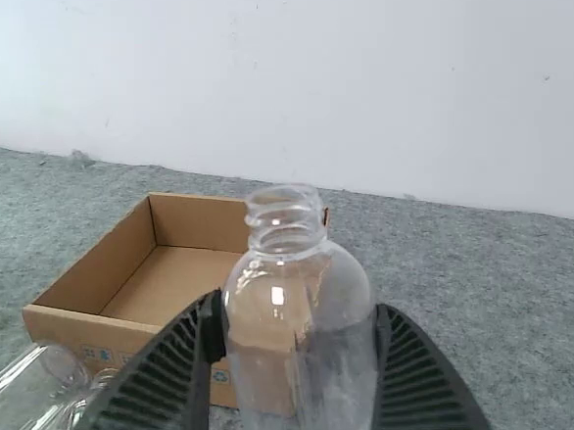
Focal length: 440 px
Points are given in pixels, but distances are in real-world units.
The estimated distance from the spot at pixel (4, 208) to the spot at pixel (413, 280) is 40.5 cm.
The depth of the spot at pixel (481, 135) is 39.4 cm.
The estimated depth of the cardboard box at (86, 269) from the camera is 29.5 cm.
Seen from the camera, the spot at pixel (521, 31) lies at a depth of 34.4 cm.
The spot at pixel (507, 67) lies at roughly 35.9 cm from the camera.
